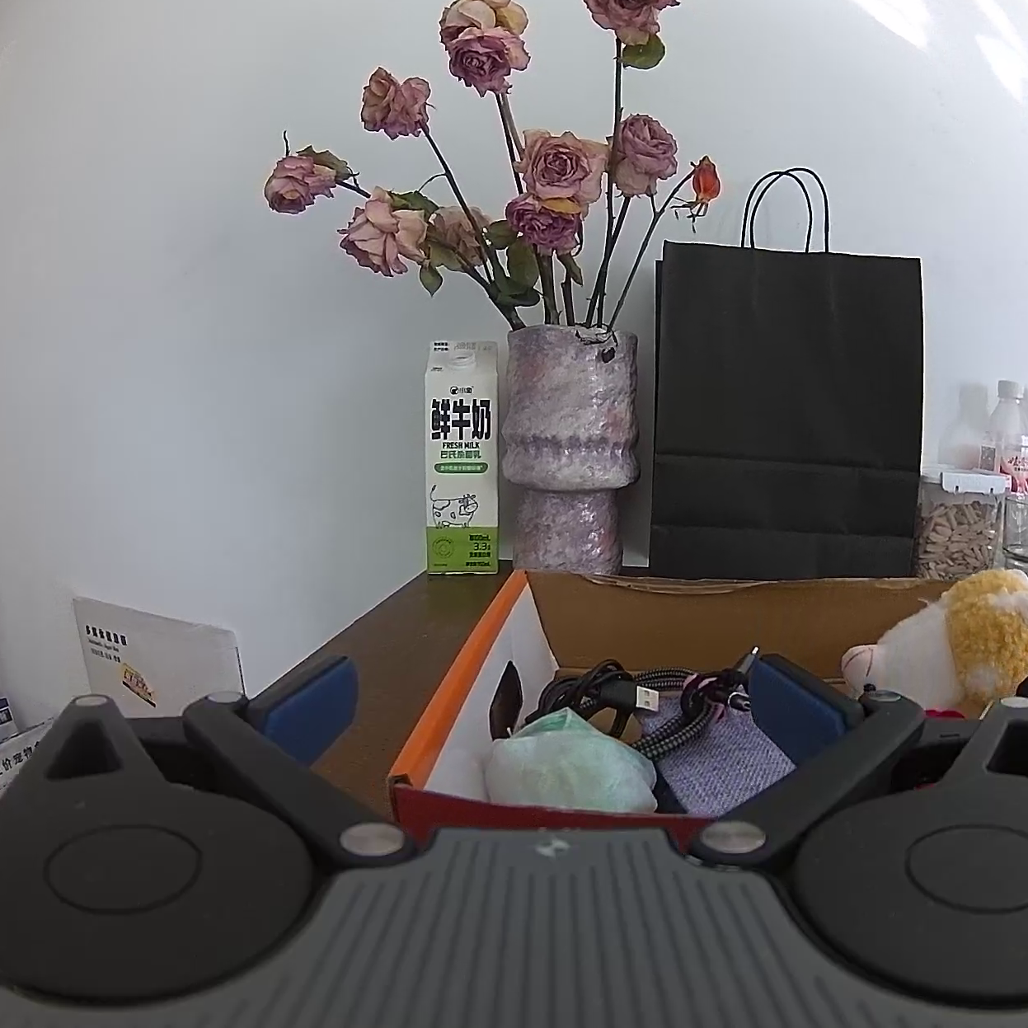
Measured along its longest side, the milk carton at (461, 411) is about 9.2 inches.
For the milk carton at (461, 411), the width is 2.7 inches.
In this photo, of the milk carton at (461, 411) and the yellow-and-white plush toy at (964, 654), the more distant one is the milk carton.
